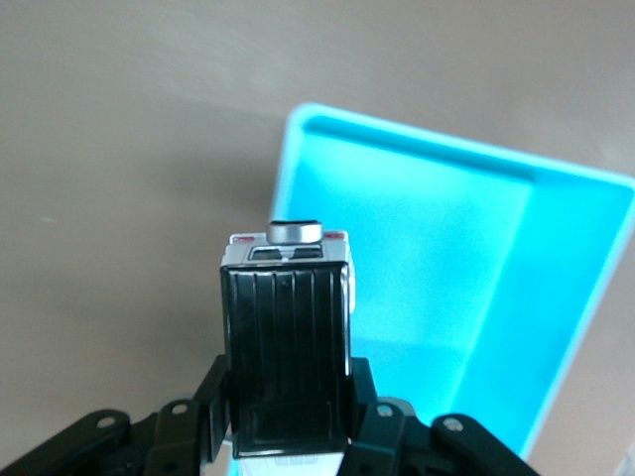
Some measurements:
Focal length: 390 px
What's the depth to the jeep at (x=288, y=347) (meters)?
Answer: ~0.134 meters.
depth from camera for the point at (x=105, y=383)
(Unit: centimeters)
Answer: ~37.7 centimeters.
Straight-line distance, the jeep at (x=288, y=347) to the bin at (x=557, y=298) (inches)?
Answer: ~10.5 inches.
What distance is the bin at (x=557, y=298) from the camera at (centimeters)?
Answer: ~30.6 centimeters.
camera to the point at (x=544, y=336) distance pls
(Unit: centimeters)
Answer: ~31.3 centimeters.
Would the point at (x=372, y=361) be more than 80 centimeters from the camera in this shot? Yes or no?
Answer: No.
